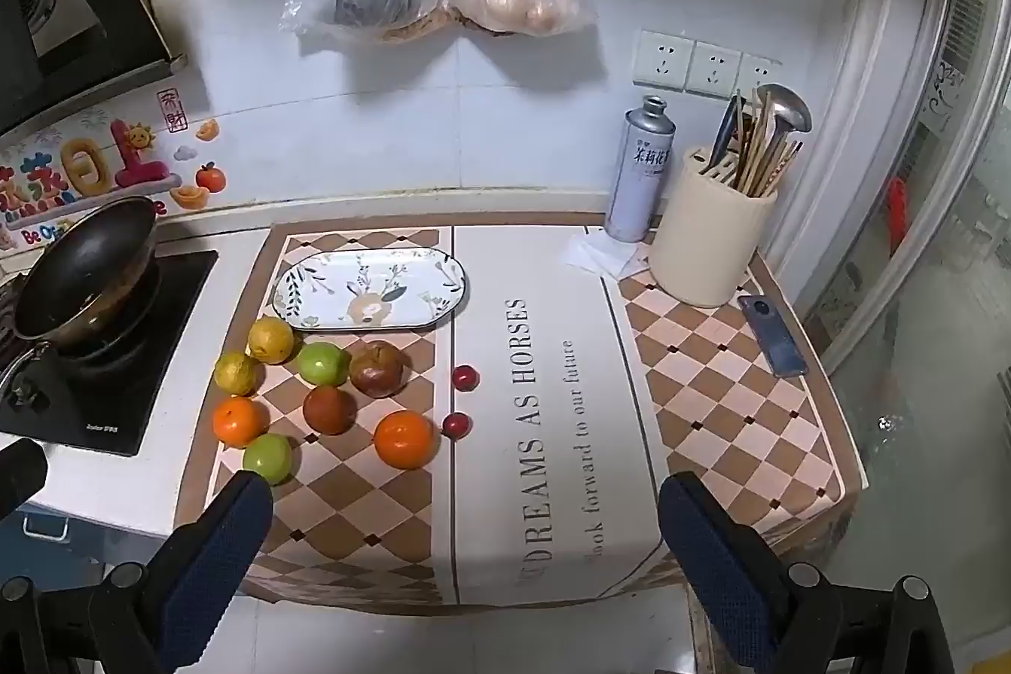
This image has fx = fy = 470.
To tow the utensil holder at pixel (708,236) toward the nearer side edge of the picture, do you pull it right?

yes

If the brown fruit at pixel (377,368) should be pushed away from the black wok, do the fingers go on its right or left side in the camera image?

left

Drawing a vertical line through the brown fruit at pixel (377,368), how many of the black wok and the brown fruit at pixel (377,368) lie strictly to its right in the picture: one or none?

none

